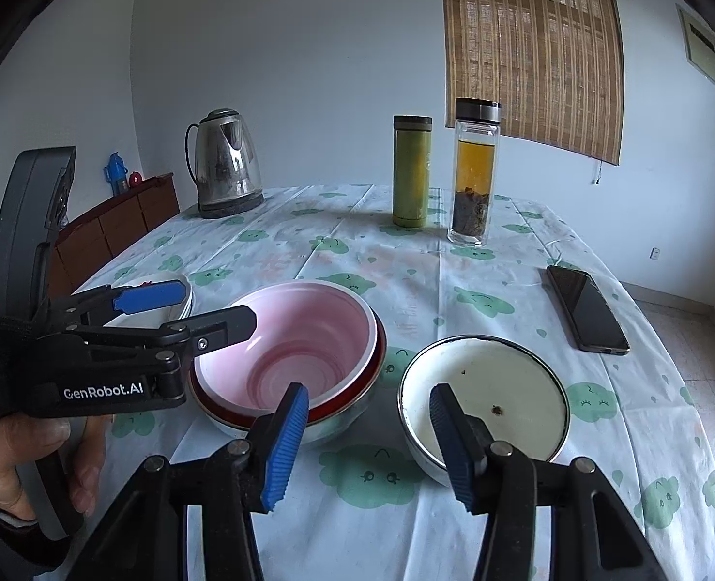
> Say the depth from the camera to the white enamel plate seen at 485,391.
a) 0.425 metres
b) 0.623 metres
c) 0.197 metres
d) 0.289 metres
c) 0.197 metres
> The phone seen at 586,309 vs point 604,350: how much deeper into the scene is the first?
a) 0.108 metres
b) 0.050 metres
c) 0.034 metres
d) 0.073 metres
b) 0.050 metres
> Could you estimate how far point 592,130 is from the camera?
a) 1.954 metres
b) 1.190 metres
b) 1.190 metres
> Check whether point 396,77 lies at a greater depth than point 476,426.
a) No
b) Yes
b) Yes
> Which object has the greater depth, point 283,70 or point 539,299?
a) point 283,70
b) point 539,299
a) point 283,70
